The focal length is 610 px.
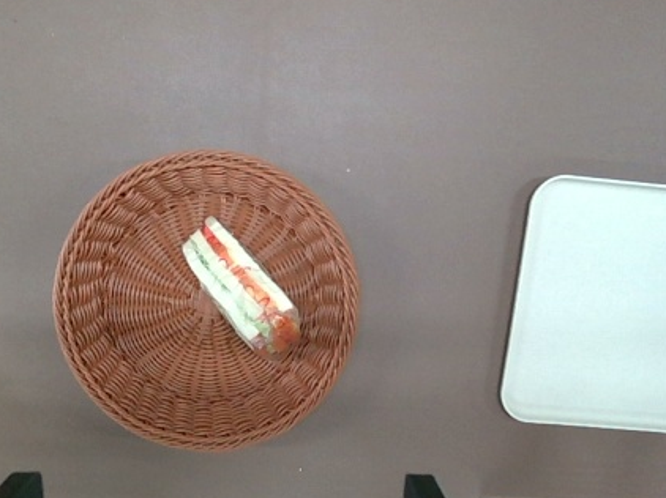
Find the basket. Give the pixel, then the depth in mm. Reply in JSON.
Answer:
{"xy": [104, 358], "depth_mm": 593}

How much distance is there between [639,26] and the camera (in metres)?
0.650

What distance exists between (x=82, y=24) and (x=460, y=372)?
52.3cm

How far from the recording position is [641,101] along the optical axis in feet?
2.157

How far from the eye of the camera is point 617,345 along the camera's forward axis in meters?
0.677

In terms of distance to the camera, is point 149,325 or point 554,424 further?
point 554,424

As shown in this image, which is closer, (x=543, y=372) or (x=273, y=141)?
(x=273, y=141)

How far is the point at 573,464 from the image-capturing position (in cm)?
68.9

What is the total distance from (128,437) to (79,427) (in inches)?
2.10

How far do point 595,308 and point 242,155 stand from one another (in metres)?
0.404

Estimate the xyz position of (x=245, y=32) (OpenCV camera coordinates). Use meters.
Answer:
(-0.087, -0.212, 0.606)

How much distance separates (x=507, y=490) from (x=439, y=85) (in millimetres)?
443

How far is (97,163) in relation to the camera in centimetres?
60.0

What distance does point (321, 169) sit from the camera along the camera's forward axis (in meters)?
0.627

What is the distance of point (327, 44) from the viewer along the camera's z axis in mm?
616

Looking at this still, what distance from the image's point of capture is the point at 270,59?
611 millimetres

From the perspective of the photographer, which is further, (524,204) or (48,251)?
(524,204)

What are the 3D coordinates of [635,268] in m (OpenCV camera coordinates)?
(0.314, 0.022, 0.671)
